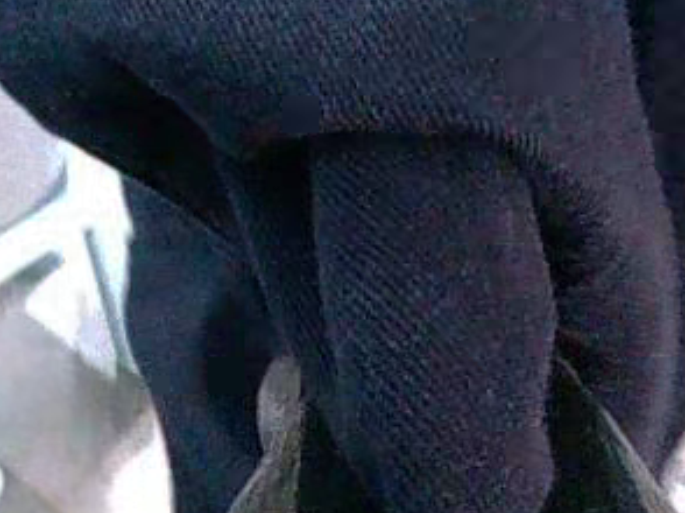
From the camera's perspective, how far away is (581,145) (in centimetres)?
6.8

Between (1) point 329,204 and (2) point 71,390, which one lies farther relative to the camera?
(2) point 71,390

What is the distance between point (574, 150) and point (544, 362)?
0.050 feet

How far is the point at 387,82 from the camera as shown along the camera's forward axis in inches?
2.46

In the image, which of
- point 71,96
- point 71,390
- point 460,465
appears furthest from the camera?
point 71,390

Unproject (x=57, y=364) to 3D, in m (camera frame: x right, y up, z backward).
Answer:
(-0.331, -0.125, -1.092)

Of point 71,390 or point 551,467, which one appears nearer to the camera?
point 551,467

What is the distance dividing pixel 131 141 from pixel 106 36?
0.046 feet

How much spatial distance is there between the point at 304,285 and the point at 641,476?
0.092 feet

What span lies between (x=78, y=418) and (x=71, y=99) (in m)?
1.011

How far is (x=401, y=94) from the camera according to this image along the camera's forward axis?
0.062 meters

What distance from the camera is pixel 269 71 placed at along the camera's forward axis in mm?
64

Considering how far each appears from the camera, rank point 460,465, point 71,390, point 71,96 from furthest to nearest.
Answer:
1. point 71,390
2. point 71,96
3. point 460,465

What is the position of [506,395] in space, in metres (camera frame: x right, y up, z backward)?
(0.011, -0.009, -0.061)

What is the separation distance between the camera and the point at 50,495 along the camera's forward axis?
3.176 feet

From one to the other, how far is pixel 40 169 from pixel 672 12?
844 mm

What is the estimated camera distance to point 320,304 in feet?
0.225

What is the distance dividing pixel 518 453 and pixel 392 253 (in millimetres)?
16

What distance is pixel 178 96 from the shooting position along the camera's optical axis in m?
0.070

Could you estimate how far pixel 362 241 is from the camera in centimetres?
6.3

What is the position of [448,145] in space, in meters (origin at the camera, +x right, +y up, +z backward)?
(0.007, 0.007, -0.064)

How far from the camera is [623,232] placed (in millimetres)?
74
